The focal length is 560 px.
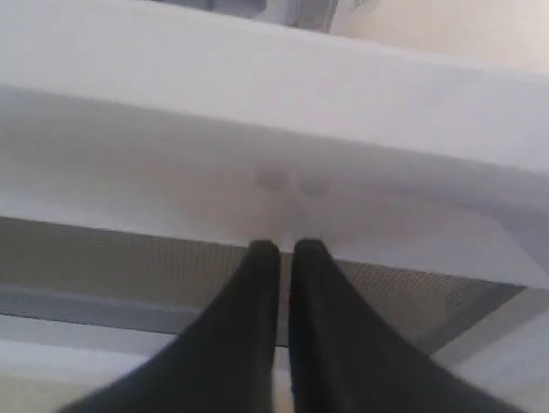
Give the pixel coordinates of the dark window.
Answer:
[104, 262]

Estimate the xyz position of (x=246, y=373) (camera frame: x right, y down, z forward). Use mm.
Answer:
(-3, 20, 70)

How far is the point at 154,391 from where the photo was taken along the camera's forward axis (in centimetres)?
6.5

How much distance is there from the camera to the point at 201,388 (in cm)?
6.6

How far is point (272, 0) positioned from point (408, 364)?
1.059 feet

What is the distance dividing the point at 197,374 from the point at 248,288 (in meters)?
0.026

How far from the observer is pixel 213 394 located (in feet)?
0.210

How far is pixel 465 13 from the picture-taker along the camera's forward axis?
1.697ft

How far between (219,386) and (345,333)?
0.022 meters

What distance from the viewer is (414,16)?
1.658ft

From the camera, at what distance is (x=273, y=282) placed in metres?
0.098

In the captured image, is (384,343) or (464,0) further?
(464,0)

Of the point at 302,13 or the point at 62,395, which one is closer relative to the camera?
the point at 62,395

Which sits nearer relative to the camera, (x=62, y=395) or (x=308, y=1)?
(x=62, y=395)

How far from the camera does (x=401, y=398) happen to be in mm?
62

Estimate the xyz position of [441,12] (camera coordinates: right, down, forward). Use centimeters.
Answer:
(15.7, -18.2, 51.3)

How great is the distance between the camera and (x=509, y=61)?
0.493 meters
